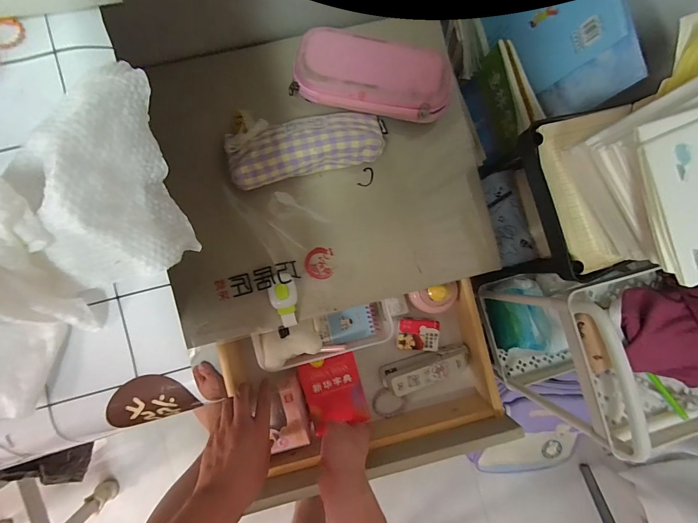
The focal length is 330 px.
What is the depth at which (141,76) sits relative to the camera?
0.18 meters

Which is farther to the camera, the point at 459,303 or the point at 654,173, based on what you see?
the point at 459,303

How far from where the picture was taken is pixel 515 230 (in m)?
0.69

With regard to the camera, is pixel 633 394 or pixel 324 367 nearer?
pixel 633 394

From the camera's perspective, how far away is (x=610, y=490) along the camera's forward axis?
0.92m

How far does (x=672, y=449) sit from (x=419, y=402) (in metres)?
0.66

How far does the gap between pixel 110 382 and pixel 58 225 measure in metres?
0.09

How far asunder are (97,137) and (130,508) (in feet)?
3.76

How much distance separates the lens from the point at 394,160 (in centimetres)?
47.8

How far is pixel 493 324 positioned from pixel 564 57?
0.48m

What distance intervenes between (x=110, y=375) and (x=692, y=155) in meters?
0.47

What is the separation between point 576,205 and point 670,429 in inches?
12.39

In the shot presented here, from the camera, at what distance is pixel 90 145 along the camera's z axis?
16.1 cm

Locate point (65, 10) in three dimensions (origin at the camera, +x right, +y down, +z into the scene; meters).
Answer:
(-0.163, -0.145, 0.187)

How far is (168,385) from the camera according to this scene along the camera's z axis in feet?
0.61

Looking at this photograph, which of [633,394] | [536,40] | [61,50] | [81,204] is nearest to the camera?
[81,204]

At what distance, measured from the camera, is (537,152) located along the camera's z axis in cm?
41.5

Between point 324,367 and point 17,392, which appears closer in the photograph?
point 17,392

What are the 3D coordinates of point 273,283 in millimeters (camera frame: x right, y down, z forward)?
(-105, 31, 453)

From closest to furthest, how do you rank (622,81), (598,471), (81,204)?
(81,204) < (622,81) < (598,471)

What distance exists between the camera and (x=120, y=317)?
183mm

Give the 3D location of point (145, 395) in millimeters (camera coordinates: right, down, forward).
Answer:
(-115, 76, 183)

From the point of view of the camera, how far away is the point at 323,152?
43.1cm
